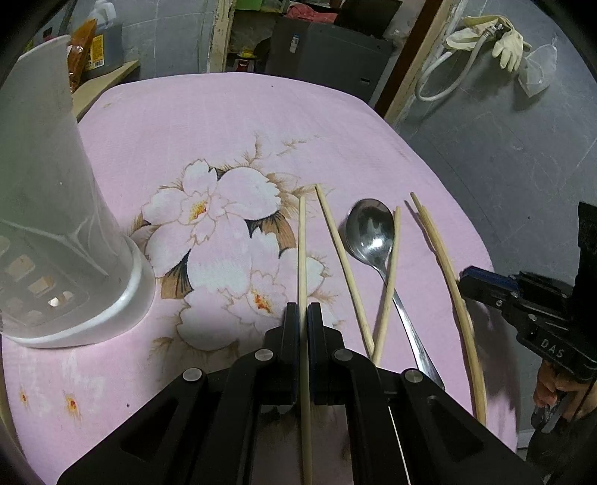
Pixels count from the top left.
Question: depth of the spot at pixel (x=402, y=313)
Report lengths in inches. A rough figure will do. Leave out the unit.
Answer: 6

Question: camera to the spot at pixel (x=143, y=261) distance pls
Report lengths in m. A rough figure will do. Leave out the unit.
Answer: 0.10

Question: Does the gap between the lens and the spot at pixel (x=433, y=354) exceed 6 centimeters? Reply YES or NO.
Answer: YES

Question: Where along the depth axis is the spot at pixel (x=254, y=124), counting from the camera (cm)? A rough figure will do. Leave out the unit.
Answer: 21

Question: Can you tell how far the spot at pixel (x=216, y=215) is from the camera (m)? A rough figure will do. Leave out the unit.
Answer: 0.14

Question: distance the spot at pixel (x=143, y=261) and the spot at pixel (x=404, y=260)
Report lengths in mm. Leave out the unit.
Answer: 177

